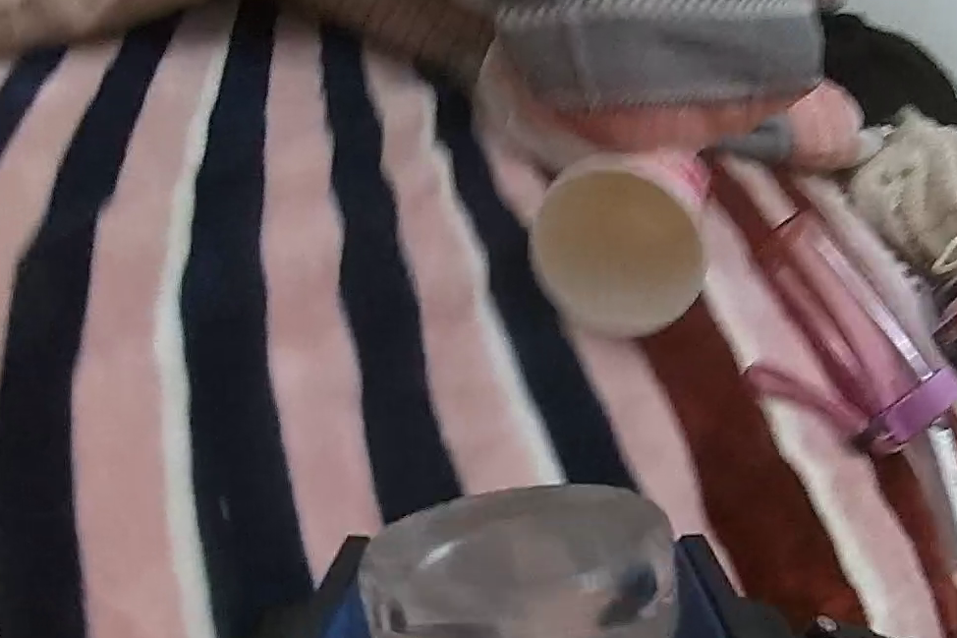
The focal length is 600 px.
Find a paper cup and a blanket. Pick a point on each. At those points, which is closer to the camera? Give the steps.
Paper cup: pixel (617, 254), depth ≈ 26.9 cm
Blanket: pixel (98, 333), depth ≈ 17.7 cm
Compare the depths: 17.7 < 26.9
Answer: blanket
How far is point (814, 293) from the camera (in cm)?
39.2
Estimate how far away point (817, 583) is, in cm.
25.7
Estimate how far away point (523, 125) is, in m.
0.364
